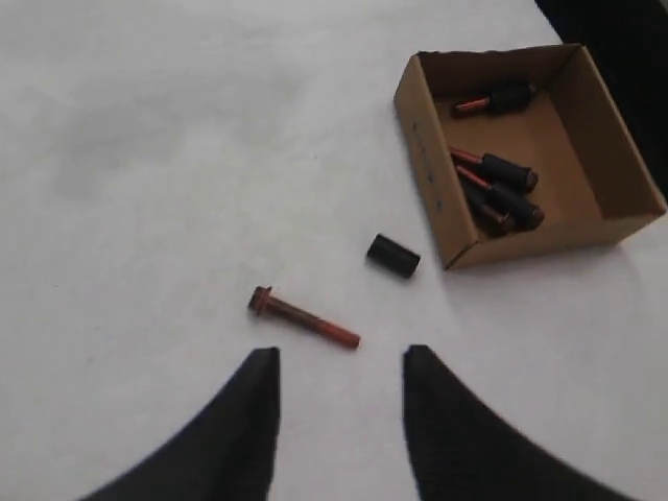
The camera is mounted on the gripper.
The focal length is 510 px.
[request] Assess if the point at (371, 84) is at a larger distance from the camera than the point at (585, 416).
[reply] Yes.
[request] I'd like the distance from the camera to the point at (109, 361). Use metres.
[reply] About 0.305 m.
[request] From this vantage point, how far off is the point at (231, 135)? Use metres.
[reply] About 0.382 m.
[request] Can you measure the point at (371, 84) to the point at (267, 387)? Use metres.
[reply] About 0.354 m.
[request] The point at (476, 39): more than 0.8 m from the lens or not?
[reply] No.
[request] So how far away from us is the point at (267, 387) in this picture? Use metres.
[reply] About 0.103 m.
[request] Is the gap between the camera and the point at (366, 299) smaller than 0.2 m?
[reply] No.
